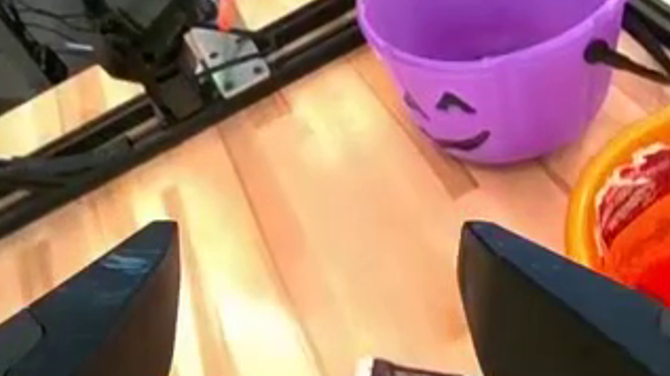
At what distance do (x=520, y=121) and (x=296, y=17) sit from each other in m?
0.30

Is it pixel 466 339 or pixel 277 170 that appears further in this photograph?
pixel 277 170

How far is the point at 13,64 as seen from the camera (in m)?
1.86

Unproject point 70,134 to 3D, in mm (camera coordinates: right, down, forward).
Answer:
(-270, -55, 680)

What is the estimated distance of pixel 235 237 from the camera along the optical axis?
1.861ft

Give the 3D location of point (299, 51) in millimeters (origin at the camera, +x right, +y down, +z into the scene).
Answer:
(-36, -132, 661)

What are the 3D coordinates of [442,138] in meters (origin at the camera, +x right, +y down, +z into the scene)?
(0.077, -0.037, 0.511)

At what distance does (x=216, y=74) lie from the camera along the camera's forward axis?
2.128ft

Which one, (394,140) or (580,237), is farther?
(394,140)

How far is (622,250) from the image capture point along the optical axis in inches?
15.79

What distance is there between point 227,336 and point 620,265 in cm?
27.2

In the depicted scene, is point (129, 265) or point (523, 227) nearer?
point (129, 265)

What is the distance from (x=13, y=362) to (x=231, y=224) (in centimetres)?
51.9

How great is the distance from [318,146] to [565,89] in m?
0.22

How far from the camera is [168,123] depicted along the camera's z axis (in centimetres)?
65.0

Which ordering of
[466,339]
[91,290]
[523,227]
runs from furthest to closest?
[523,227]
[466,339]
[91,290]

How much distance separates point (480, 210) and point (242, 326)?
19.6 cm

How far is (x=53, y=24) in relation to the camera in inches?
77.65

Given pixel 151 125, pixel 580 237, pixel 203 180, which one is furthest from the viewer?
pixel 151 125

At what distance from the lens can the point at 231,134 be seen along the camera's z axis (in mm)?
641

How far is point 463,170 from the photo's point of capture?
543mm

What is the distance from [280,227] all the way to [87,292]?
485 mm

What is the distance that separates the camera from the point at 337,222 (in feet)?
1.80
